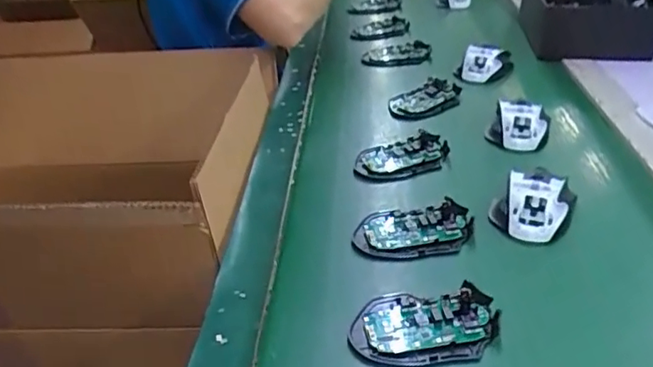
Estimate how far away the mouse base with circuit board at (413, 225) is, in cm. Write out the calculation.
Endpoints: (352, 246), (473, 218)
Real span ~ 12.2 cm
Apparent span = sqrt((473 - 352)**2 + (246 - 218)**2) = 124 px
Focal length ~ 570 px
Distance = focal length * real span / apparent span = 570 * 12.2 / 124 = 56.1 cm
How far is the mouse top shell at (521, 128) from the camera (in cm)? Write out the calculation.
Endpoints: (485, 130), (548, 130)
Real span ~ 7.9 cm
Apparent span = 548 - 485 = 63 px
Distance = focal length * real span / apparent span = 570 * 7.9 / 63 = 71.5 cm
